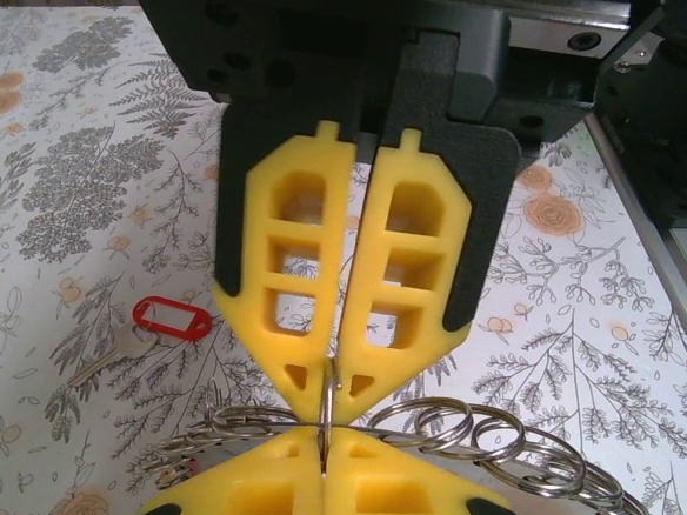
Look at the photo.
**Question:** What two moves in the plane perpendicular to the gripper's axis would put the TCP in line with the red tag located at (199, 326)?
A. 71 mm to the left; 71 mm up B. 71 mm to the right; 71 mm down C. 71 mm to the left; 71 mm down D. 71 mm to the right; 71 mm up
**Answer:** C

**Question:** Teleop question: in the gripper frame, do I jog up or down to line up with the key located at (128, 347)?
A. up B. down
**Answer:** B

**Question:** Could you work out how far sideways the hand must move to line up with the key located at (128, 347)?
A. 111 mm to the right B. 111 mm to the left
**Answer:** B

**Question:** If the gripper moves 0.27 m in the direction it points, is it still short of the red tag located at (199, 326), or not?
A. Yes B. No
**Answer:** B

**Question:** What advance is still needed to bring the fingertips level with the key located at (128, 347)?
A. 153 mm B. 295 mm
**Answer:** A

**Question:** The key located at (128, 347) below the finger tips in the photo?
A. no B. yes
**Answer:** A

